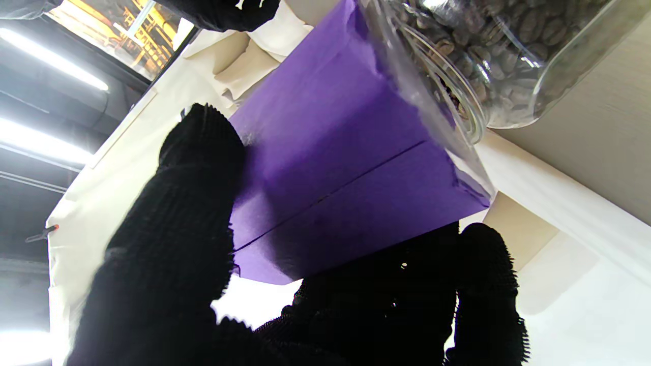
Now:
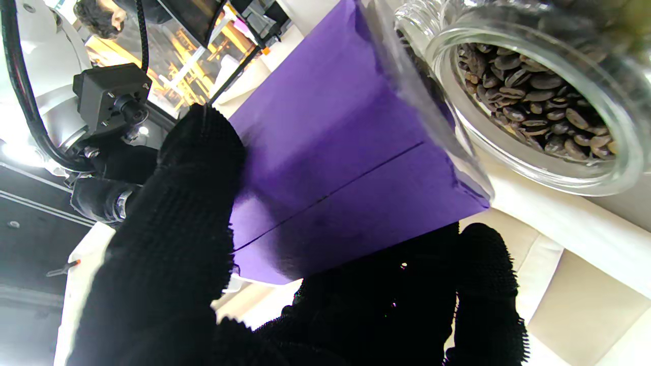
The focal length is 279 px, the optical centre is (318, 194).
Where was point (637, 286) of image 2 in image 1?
[548, 219]
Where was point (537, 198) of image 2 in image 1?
[481, 149]
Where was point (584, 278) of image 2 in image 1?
[510, 215]
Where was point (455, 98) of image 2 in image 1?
hidden
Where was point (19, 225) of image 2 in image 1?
out of view
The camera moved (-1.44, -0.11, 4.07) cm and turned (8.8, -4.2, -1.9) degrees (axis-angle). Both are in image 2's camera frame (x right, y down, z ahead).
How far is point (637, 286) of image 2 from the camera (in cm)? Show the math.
In image 1: (548, 219)
Lens distortion: too large to triangulate
Estimated depth: about 29.2 cm
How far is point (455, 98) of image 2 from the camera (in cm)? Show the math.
In image 1: hidden, so can't triangulate
Estimated depth: about 15.8 cm
